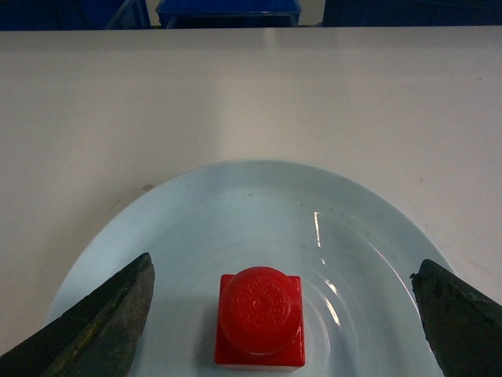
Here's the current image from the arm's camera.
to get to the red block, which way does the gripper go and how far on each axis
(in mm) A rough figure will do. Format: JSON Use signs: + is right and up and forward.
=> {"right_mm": -8, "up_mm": -10, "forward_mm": -13}
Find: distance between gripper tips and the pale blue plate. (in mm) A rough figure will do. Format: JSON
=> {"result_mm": 77}
